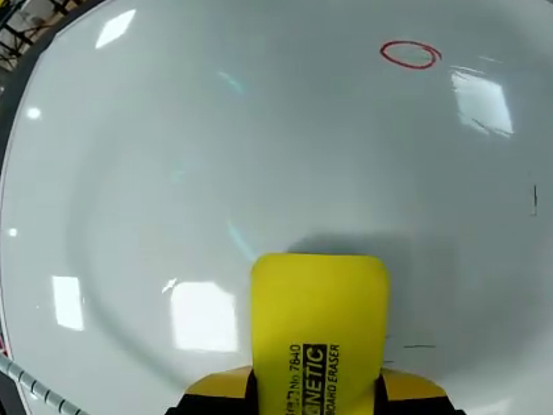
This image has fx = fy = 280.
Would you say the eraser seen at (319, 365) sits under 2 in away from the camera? no
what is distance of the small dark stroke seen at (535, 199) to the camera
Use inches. about 4.0 in
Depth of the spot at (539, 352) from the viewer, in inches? about 3.4 in
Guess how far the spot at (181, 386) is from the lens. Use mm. about 121 mm
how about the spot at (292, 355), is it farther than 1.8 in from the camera yes
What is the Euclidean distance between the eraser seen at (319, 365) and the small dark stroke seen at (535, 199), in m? about 0.141 m
